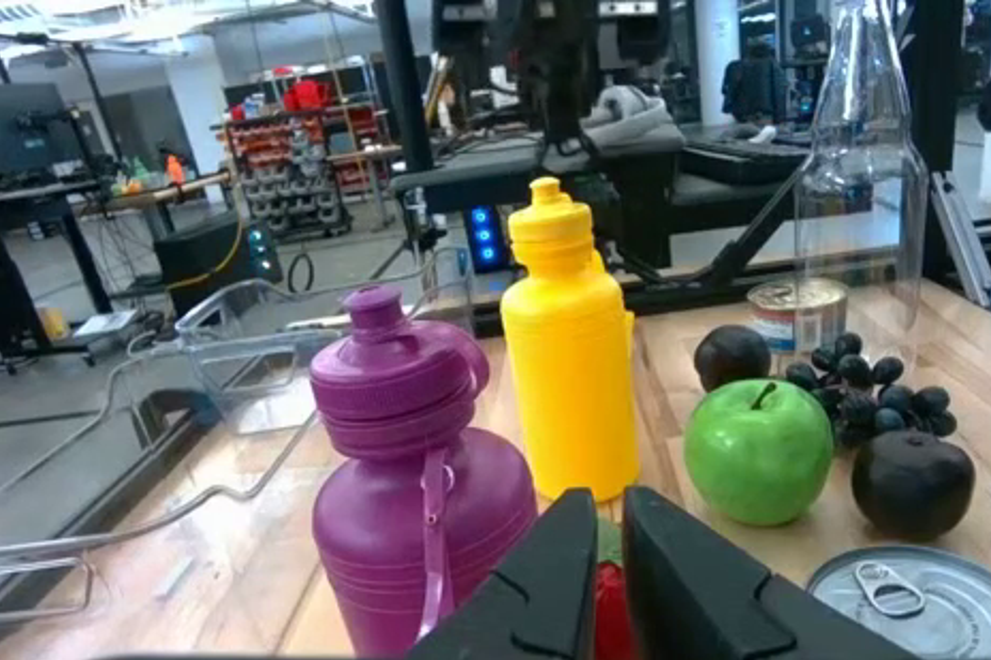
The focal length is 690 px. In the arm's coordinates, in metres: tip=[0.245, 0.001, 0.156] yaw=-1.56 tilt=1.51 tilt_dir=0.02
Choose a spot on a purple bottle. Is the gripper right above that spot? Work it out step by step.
Purple bottle: at (417, 481)
Spot straight below the gripper: below the image
Gap right in the image ≈ -0.053 m
Gap up in the image ≈ 0.080 m
Image right, in the arm's axes = (cos(yaw), sin(yaw)) = (cos(-1.56), sin(-1.56)) = (0.011, -1.000)
Image up, in the arm's axes = (-sin(yaw), cos(yaw)) = (1.000, 0.011)
Move = gap right × image right + gap up × image up = -0.053 × (0.011, -1.000) + 0.080 × (1.000, 0.011) = (0.079, 0.054) m
Target = tip + move = (0.245, 0.001) + (0.079, 0.054) = (0.324, 0.055) m
Distance to move = √(0.079² + 0.054²) = 0.096 m
Lined up (within 0.02 m)? 0.096 ≥ 0.02, so no
